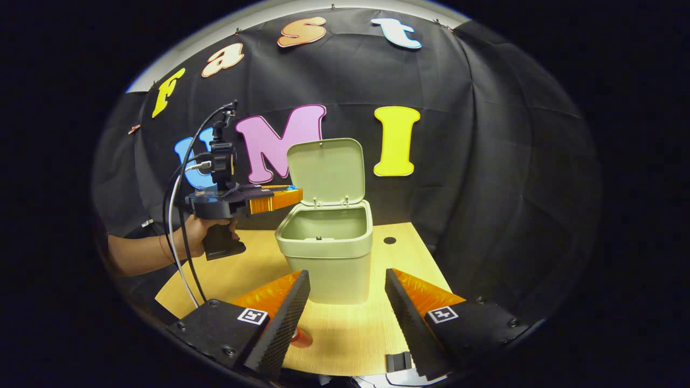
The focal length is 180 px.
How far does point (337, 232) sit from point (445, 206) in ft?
1.660

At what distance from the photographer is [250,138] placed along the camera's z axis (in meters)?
0.542

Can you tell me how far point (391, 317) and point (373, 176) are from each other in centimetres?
52.7

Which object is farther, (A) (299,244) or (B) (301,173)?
(B) (301,173)

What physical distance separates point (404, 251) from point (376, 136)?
1.558 feet

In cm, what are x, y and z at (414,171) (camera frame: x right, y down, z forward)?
(26.4, -12.5, 61.9)

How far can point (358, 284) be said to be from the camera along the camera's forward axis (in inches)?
13.21

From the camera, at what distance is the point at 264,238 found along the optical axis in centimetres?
76.4

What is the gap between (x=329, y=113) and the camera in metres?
0.511

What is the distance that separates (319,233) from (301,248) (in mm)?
240

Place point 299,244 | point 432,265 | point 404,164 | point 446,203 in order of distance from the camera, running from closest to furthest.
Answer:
point 299,244, point 432,265, point 404,164, point 446,203

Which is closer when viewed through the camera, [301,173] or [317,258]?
[317,258]

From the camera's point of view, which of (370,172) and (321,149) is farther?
(370,172)

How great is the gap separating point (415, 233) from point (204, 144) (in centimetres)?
102.4

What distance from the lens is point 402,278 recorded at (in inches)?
4.77

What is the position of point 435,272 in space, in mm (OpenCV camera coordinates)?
(289, 260, 461)

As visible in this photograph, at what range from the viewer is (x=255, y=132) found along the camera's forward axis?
1.744ft

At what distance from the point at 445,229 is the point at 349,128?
68.1 centimetres

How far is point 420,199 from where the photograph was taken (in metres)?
0.697

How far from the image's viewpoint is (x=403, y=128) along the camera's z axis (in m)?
0.523

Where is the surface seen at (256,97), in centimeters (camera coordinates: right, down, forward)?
(-32.1, -42.1, 46.2)

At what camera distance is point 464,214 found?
0.609 m

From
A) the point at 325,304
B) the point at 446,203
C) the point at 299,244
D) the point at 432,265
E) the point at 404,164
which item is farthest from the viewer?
the point at 446,203
